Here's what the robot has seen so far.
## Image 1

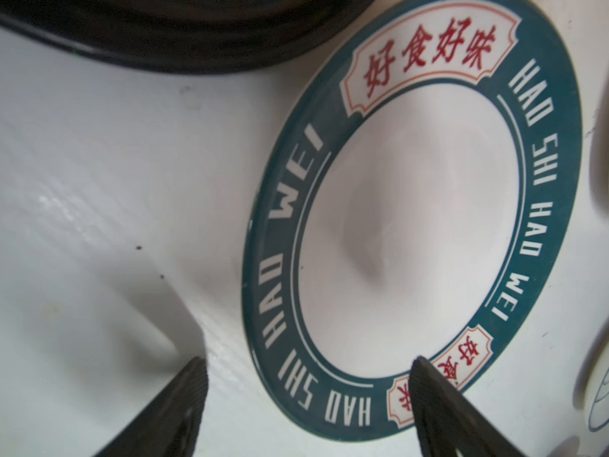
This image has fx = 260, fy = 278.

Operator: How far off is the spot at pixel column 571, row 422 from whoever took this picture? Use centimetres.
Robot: 33.2 cm
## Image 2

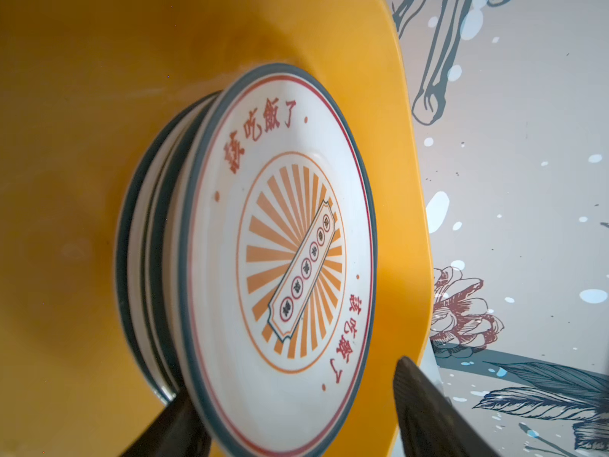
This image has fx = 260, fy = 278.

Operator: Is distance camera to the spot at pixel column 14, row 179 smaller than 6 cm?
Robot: nope
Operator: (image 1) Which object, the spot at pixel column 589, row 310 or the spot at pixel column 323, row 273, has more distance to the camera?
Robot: the spot at pixel column 589, row 310
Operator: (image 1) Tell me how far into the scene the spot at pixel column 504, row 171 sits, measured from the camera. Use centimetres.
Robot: 13.2 cm
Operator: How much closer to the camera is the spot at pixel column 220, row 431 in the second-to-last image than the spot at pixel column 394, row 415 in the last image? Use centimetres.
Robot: 6.1 cm
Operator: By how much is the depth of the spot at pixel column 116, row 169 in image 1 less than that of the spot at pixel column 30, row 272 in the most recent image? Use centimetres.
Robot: 2.1 cm
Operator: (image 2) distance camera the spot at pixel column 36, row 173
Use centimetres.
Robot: 9.1 cm
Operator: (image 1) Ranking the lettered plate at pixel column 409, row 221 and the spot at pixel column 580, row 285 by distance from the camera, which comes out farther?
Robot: the spot at pixel column 580, row 285
